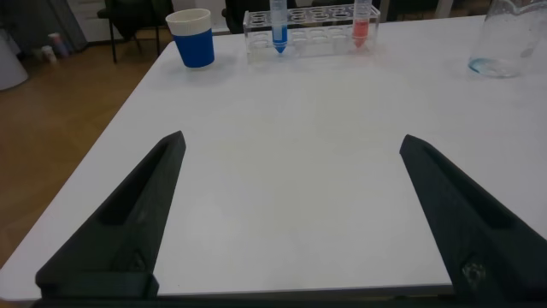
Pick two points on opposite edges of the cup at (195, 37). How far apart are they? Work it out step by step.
True span ≈ 6.4 cm
Endpoints: (173, 39), (211, 36)
Span in the image = √((211 − 173)² + (39 − 36)²) = 38 px
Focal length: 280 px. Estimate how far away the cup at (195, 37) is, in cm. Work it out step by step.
Depth = focal length × true span / span in the image = 280 × 6.4 / 38 = 47.2 cm
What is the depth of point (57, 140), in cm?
163.0
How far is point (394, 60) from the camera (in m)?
0.487
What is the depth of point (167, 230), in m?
0.264
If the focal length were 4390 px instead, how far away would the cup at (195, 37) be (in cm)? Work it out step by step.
Depth = focal length × true span / span in the image = 4390 × 6.4 / 38 = 739.4 cm
